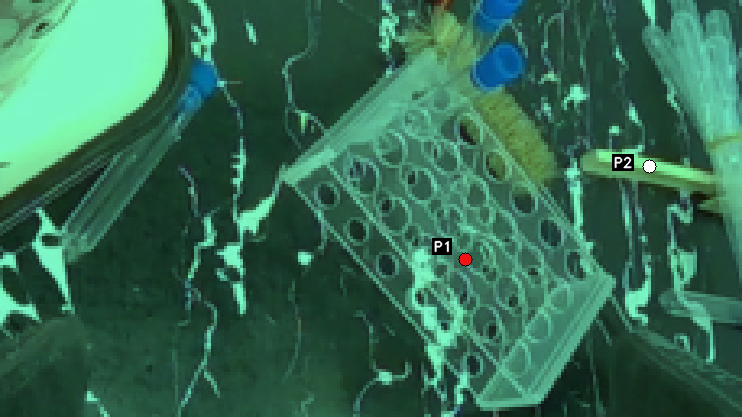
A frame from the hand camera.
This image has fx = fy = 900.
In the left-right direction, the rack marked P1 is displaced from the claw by 4.5 centimeters to the right.
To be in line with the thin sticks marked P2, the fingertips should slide 14.7 centimeters to the right.
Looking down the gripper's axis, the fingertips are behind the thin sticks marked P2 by 24.3 centimeters.
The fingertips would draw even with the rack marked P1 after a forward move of 16.3 centimeters.
